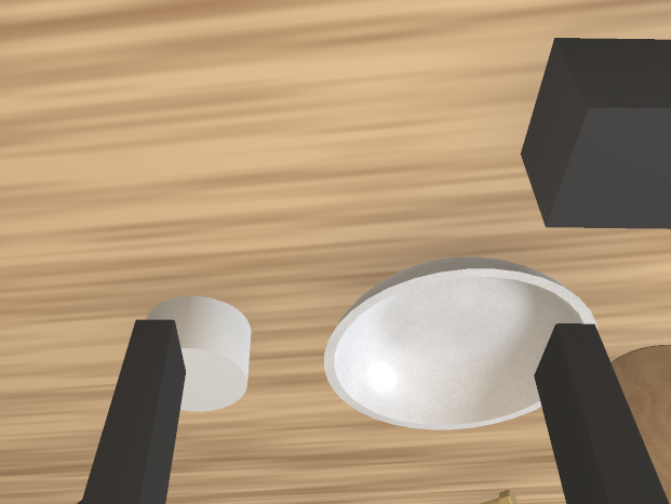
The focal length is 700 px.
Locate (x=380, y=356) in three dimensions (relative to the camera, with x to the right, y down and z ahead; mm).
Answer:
(14, 33, 226)

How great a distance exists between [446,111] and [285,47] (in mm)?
41

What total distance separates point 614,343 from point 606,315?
16 mm

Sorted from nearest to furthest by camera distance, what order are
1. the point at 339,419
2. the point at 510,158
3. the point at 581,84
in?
the point at 581,84 → the point at 510,158 → the point at 339,419

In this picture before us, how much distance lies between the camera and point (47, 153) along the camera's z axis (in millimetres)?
172

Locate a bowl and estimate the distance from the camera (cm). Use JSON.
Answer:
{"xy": [448, 343], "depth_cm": 22.6}

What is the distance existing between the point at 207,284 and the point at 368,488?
0.14 metres

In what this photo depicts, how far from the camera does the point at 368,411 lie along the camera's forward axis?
0.736 feet

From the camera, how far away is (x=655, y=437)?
217 mm

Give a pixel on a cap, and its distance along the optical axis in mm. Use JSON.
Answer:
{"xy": [210, 349], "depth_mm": 200}

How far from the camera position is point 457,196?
18.7 cm

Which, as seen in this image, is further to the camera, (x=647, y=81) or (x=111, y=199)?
(x=111, y=199)

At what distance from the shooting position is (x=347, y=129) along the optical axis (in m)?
0.17

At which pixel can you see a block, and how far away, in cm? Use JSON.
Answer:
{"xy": [648, 134], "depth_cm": 14.1}

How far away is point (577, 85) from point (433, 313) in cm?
9.2

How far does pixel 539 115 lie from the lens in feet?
0.54

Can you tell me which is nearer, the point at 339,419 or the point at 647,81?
the point at 647,81

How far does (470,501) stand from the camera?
317 mm

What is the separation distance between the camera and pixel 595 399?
120 mm

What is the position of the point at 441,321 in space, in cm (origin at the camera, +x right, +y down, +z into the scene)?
(3.3, 2.2, 21.8)
